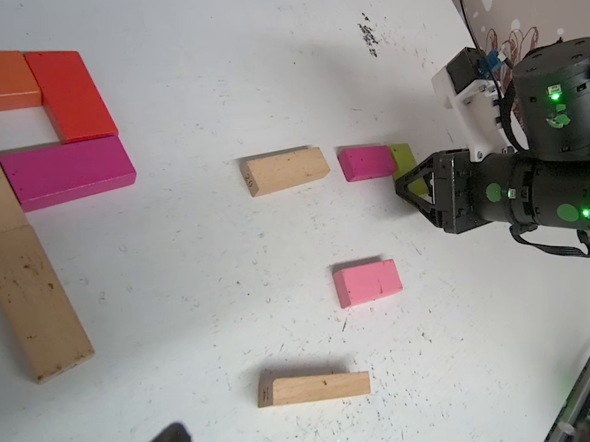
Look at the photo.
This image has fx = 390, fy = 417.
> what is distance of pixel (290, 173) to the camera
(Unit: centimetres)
Somewhere near 33.8 cm.
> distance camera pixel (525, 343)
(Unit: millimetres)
I'd estimate 410 mm.
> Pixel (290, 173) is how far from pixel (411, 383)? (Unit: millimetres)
Close to 200 mm.
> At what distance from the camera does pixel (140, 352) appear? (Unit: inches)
10.1 in from the camera.
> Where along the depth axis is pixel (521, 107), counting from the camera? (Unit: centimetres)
The depth is 23.6 cm.
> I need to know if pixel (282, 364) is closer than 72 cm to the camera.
Yes
